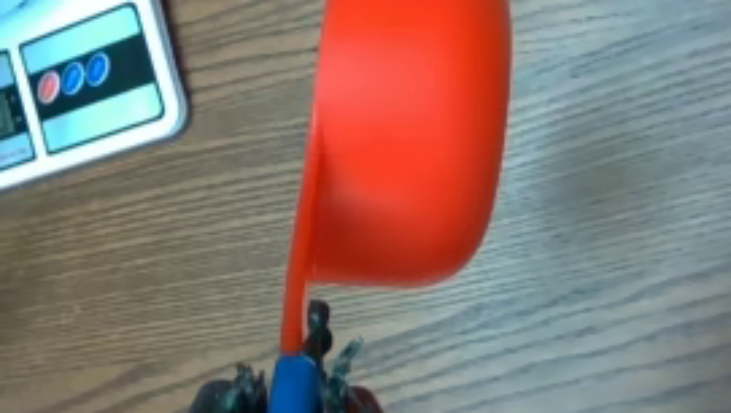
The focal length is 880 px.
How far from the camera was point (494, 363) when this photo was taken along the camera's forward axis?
0.360m

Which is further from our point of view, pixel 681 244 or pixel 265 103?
pixel 265 103

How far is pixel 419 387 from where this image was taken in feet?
1.213

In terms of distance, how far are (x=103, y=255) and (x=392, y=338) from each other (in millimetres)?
146

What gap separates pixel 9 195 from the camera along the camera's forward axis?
1.424 ft

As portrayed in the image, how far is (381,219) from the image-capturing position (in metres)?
0.120

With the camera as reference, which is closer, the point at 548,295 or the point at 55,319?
the point at 548,295

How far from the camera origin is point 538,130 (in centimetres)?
35.3

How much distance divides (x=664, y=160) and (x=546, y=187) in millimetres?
45

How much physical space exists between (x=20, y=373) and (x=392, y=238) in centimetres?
36.4

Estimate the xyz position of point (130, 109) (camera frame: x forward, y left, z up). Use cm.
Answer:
(39.2, 10.7, 4.4)

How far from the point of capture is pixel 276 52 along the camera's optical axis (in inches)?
15.24

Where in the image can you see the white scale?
(93,71)

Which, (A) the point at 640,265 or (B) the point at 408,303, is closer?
(A) the point at 640,265

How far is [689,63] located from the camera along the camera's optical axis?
33.5cm

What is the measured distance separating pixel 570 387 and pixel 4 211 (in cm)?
28.2

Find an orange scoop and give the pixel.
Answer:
(408, 114)

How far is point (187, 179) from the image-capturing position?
0.402 metres

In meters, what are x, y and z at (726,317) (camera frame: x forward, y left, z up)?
(0.333, -0.131, -0.039)
